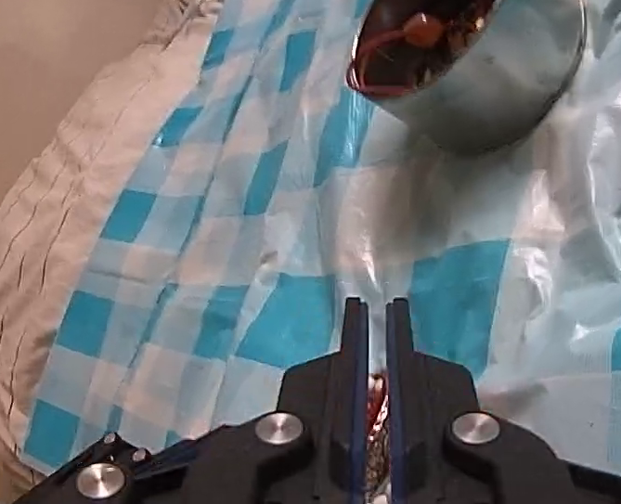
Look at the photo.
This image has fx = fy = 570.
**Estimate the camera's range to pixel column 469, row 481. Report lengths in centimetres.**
7.4 centimetres.

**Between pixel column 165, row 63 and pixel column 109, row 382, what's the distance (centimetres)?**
40.0 centimetres.

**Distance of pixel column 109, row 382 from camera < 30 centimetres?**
Nope.

